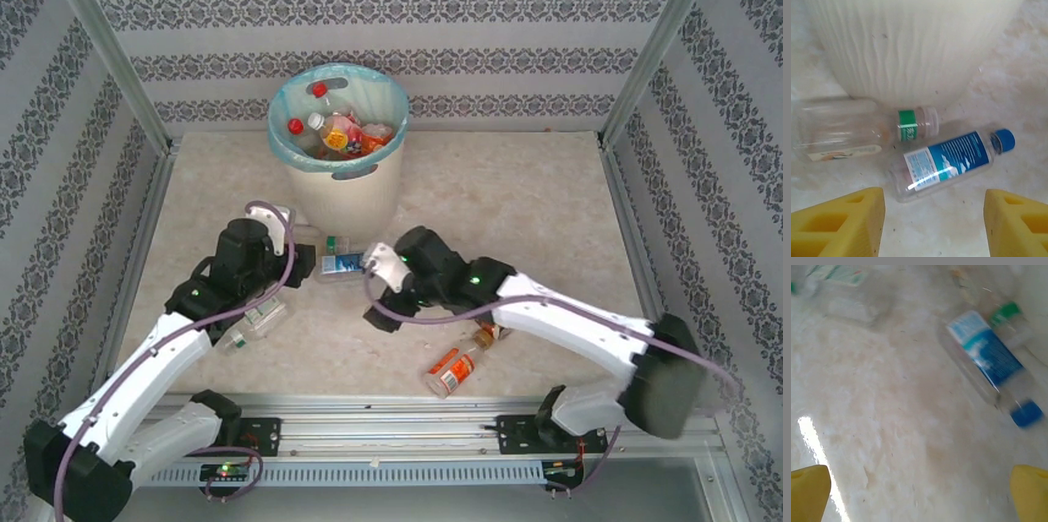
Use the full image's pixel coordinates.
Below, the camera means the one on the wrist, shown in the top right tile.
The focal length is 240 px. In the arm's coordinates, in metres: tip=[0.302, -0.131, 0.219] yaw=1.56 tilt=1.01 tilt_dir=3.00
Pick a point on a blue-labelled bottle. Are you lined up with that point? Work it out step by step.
Blue-labelled bottle: pixel (949, 159)
Spot straight below the gripper: (896, 236)
Offset right in the picture ≈ 0.046 m
Offset up in the picture ≈ 0.072 m
Picture right, in the arm's axes = (cos(yaw), sin(yaw)) = (cos(1.56), sin(1.56)) = (0.011, 1.000)
Picture up, in the arm's axes = (-sin(yaw), cos(yaw)) = (-1.000, 0.011)
Move = offset right × picture right + offset up × picture up = 0.046 × (0.011, 1.000) + 0.072 × (-1.000, 0.011) = (-0.071, 0.047) m
Target = tip + move = (0.302, -0.131) + (-0.071, 0.047) = (0.231, -0.084) m
Distance to move = √((-0.071)² + 0.047²) = 0.085 m
Lined up (within 0.02 m)? 0.085 ≥ 0.02, so no
